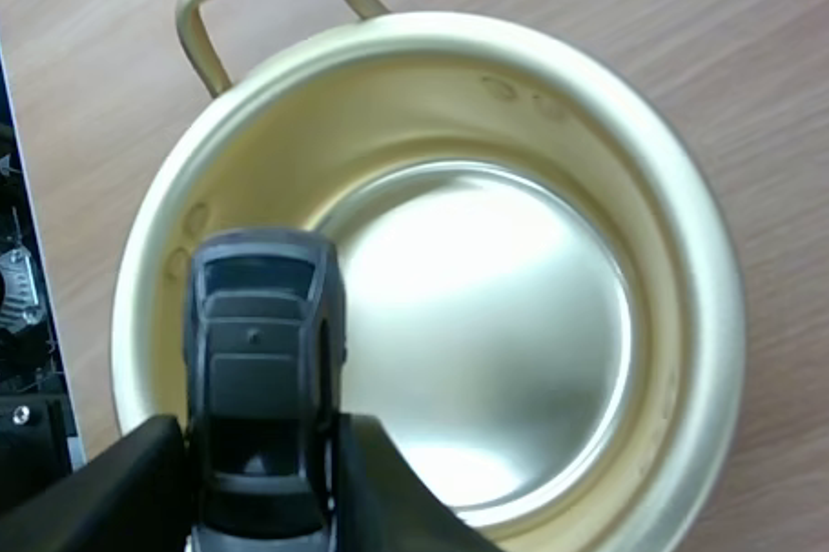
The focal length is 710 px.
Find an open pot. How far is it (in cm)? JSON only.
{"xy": [702, 301], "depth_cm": 15.1}
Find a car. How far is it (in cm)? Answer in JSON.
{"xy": [266, 336], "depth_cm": 10.5}
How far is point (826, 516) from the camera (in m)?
0.19
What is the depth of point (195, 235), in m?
0.23
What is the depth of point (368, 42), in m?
0.20
